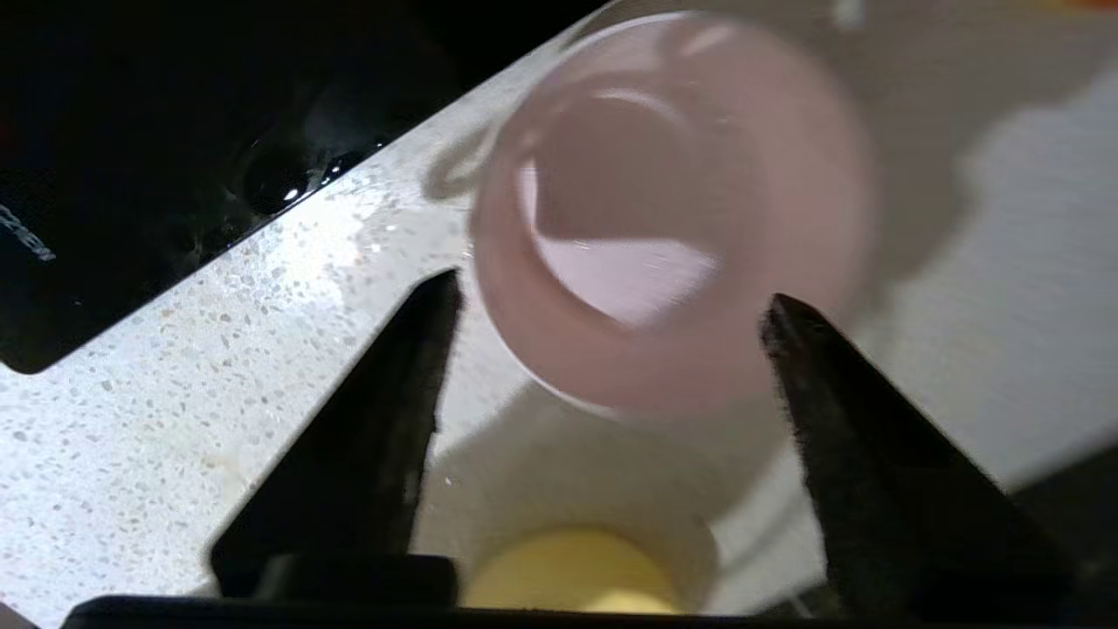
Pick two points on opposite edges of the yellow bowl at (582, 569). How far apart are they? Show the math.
Real size ≈ 9.2 cm
Opposite edges: (479, 567), (668, 572)
Size in the image = √((668 − 479)² + (572 − 567)²) = 189 px
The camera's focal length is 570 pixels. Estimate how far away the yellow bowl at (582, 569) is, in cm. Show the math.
Distance = focal length × real size ÷ size in the image = 570 × 9.2 ÷ 189 = 27.7 cm
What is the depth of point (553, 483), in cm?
25.3
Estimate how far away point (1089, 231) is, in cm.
25.7
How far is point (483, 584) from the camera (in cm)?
26.5
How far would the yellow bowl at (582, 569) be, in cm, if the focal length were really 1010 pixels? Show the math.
Distance = focal length × real size ÷ size in the image = 1010 × 9.2 ÷ 189 = 49.2 cm
